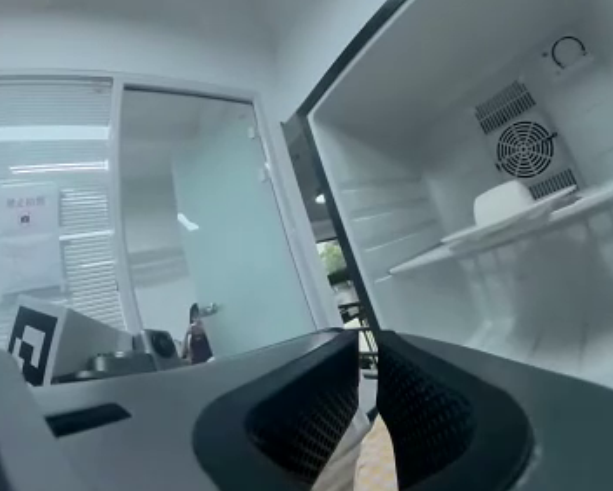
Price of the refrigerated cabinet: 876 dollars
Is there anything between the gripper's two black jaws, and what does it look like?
Something pale with a yellowish and white surface shows between the jaws, though it isn't clear whether they are gripping it.
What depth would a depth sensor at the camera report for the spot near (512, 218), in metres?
Approximately 0.18 m.
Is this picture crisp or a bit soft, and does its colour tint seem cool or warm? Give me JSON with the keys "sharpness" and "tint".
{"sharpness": "a bit soft", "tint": "cool"}
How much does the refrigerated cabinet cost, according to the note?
The refrigerated cabinet costs 876 dollars.
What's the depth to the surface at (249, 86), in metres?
Its depth is about 1.73 m.
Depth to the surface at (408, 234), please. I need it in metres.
0.36 m, roughly.
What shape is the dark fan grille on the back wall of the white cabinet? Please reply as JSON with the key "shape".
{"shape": "round"}
